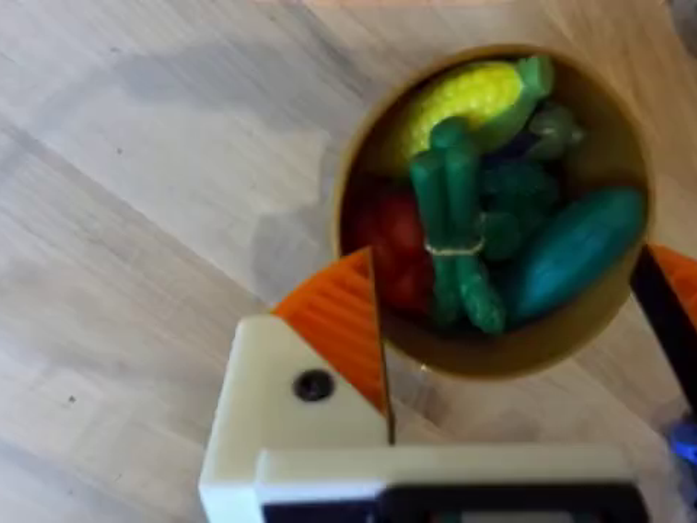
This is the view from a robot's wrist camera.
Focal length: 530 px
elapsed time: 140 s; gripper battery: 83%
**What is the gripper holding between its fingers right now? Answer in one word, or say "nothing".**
Nothing

**Is the bucket at (491, 356) nearer the camera than the spot at pixel (456, 387), or is it the reverse? Reply in plain English.**
The bucket at (491, 356).

**quick q: the dark green vegetable at (577, 254) farther from cam than the spot at pixel (159, 442)? True or false?**
False.

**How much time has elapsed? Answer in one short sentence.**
The elapsed time is 140 s.

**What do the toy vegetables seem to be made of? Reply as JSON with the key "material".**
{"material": "plastic"}

**Which is closer to the camera if you compare the spot at pixel (106, 299) and the spot at pixel (593, 106)? Reply in plain English.**
The spot at pixel (593, 106), by the look of it.

**What's the camera depth reading for the spot at pixel (198, 496), in m? Reply in plain English.**
It's roughly 0.313 m from the lens.

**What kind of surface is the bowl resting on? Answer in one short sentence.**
The bowl is resting on a light wood-look surface.

